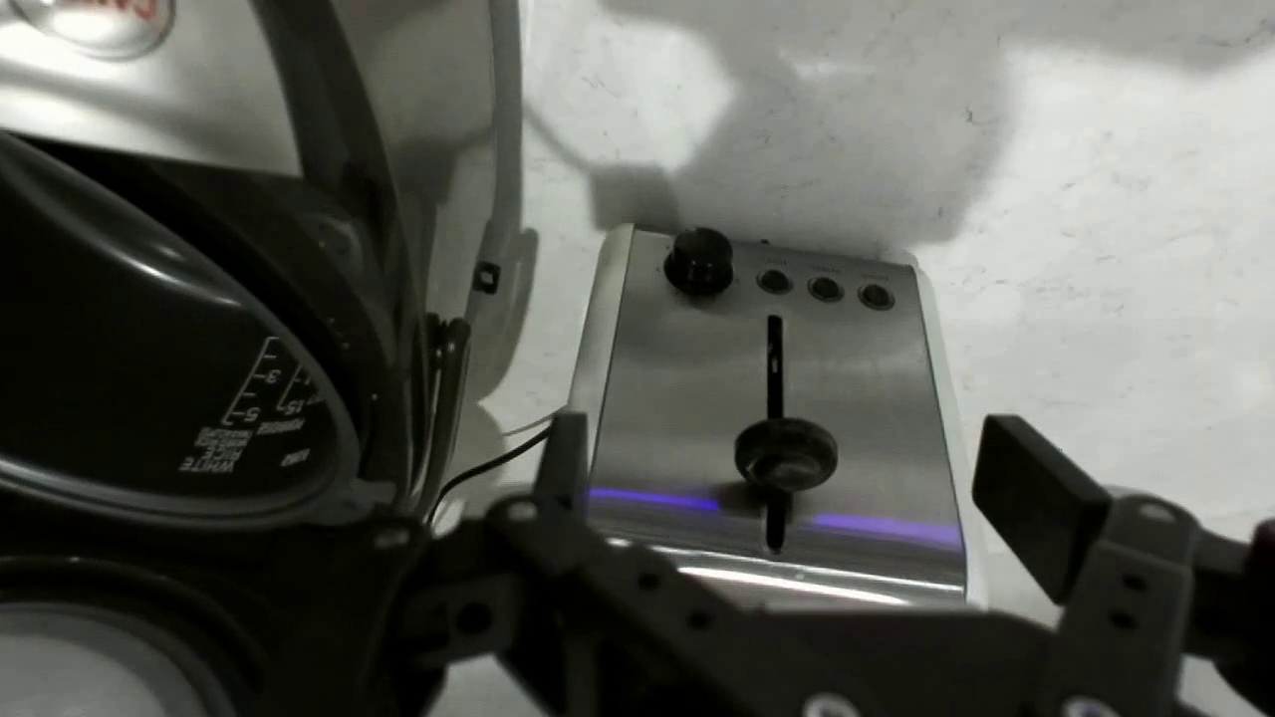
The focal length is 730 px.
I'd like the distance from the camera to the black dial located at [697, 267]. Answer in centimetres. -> Approximately 30.0 cm.
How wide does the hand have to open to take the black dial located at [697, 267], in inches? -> Roughly 1.1 in.
